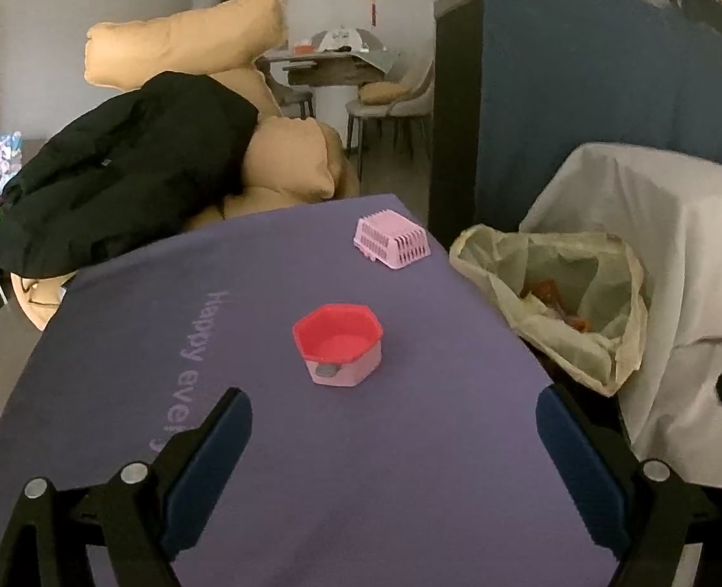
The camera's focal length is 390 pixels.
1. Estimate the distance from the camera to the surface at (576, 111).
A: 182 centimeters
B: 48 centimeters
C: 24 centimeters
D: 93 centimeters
B: 48 centimeters
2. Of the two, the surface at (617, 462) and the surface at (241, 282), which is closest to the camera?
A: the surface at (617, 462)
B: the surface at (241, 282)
A: the surface at (617, 462)
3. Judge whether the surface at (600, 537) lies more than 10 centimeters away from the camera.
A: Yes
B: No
B: No
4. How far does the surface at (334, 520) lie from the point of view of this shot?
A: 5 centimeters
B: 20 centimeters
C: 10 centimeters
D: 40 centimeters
B: 20 centimeters
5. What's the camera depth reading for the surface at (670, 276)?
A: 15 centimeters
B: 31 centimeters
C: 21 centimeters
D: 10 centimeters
B: 31 centimeters
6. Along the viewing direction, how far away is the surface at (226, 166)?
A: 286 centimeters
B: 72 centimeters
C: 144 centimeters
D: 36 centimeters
B: 72 centimeters
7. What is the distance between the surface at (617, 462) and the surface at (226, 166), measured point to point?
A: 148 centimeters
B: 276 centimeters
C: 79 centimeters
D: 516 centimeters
C: 79 centimeters
